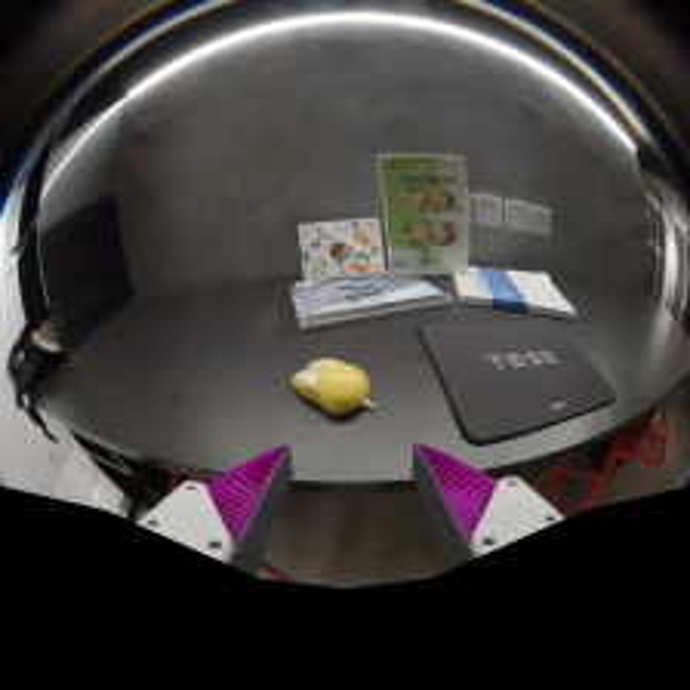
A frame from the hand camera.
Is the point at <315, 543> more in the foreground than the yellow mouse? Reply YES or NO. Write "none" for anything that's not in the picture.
NO
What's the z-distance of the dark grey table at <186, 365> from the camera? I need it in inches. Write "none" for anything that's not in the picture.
about 15.2 in
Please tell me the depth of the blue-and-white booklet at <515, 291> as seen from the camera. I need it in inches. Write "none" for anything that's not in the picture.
about 20.5 in
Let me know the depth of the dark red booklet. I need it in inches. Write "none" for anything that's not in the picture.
none
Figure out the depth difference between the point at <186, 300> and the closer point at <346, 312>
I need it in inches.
about 7.6 in
